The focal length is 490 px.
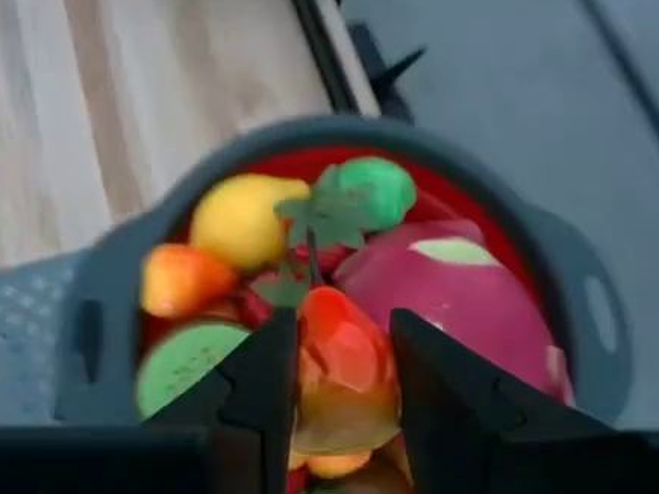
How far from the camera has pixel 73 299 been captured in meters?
0.191

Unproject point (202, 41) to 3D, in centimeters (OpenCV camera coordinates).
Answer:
(-13.0, -20.9, 49.1)

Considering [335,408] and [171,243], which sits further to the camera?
[171,243]

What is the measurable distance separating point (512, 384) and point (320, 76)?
47.8 cm

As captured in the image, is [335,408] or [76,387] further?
[76,387]

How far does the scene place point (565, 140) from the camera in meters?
1.627

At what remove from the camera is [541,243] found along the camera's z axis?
0.236m

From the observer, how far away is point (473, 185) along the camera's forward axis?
0.245 m

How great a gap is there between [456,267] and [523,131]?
1568 mm

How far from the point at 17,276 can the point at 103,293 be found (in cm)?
10.9

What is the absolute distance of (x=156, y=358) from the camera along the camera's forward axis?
0.569ft

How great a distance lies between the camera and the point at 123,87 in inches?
18.04

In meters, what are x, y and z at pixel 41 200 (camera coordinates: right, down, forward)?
(-0.251, -0.040, 0.410)

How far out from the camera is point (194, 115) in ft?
1.522

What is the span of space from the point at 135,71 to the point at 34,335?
0.306m

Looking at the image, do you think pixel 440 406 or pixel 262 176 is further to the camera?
pixel 262 176

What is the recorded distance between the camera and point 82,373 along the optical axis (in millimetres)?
183

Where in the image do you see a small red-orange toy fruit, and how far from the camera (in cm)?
(340, 367), 9.3 cm

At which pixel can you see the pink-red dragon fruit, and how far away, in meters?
[465,297], 0.181 meters
